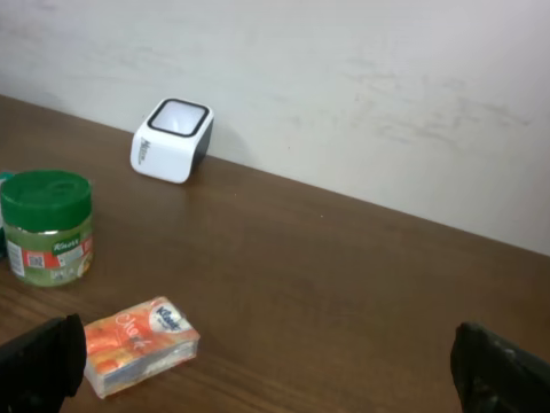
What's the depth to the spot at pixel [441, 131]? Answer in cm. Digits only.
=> 55.1
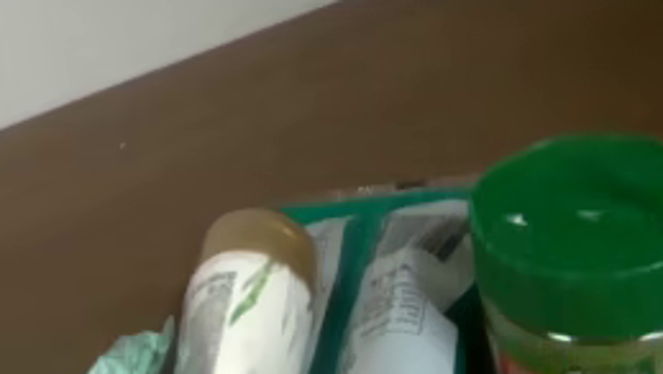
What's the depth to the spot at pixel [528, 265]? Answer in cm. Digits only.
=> 24.4
